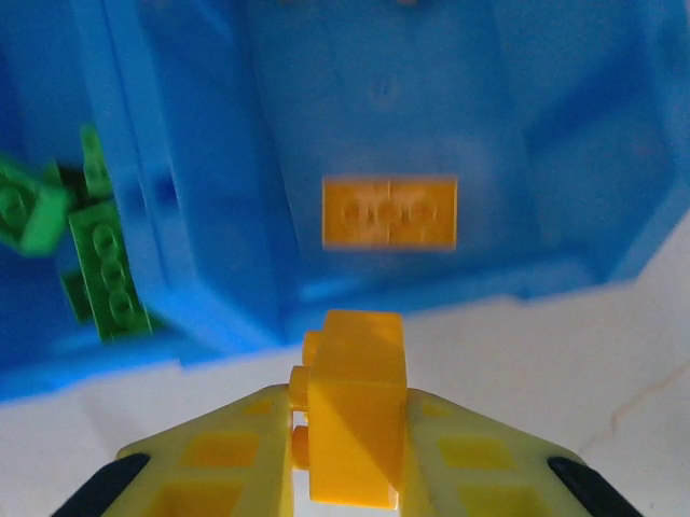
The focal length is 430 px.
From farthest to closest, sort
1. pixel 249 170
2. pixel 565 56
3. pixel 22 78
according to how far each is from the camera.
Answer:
pixel 22 78 → pixel 249 170 → pixel 565 56

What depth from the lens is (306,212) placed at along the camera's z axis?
0.760 feet

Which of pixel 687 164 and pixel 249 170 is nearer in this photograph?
pixel 687 164

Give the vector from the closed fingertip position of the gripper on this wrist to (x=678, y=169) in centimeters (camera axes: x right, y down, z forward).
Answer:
(8.3, -5.6, 1.1)

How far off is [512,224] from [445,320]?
0.198 feet

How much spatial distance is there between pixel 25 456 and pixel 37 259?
13.3cm

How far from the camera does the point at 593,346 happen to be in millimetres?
214

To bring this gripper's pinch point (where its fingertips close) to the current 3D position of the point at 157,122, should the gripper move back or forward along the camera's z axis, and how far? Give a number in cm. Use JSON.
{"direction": "forward", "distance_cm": 3.3}

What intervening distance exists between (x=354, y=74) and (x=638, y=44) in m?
0.142

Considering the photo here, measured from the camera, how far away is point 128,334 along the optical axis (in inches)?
8.06

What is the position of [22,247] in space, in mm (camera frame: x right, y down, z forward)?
(-154, -5, 202)

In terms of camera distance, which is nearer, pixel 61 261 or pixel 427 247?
pixel 427 247

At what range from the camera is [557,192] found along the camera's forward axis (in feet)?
0.593

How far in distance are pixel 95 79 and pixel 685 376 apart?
0.926 ft

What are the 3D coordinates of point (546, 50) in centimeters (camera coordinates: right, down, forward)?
(7.8, -8.0, 16.2)

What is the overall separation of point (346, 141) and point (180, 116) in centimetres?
10.5

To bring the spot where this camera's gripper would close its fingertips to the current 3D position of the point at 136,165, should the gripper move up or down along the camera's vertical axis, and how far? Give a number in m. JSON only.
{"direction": "up", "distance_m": 0.062}

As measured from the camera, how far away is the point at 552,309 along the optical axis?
0.217m

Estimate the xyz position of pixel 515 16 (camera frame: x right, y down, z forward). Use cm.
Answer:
(7.7, -10.7, 18.6)

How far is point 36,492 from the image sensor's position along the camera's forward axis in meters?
0.273

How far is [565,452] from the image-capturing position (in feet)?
0.216

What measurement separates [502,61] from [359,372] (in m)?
0.190

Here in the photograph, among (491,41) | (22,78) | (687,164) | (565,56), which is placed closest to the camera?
(687,164)

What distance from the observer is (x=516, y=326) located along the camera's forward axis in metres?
0.220

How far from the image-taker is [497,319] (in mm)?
222

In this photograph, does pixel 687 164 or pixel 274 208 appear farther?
pixel 274 208

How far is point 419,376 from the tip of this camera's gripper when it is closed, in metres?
0.145
